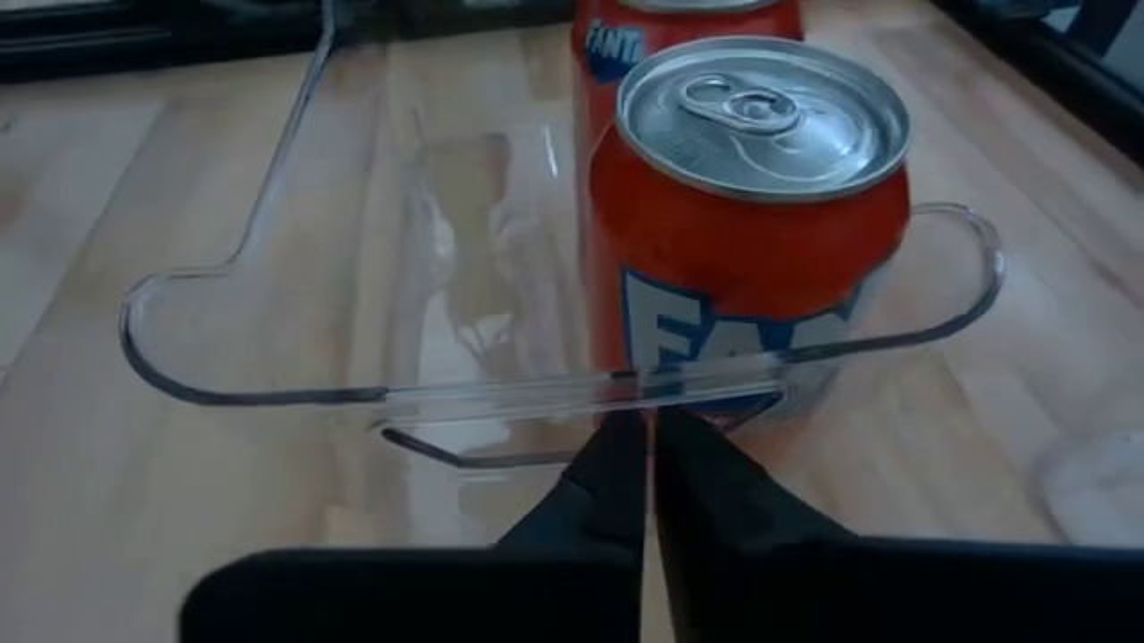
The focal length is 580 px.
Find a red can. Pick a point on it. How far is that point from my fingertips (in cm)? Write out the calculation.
Where the fingertips would meet: at (632, 423), depth ~ 10.9 cm
Red can: at (748, 186), depth ~ 10.6 cm
Forward = object depth - fingertip depth = 10.6 - 10.9 = -0.3 cm
Right of the fingertips ~ 2.1 cm
Down from the fingertips ~ -4.4 cm
Straight-line distance = sqrt(forward**2 + right**2 + down**2) = sqrt((-0.3)**2 + 2.1**2 + (-4.4)**2) = 4.9 cm
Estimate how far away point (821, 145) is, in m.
0.113
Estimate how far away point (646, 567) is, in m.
0.089
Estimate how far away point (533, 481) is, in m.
0.200
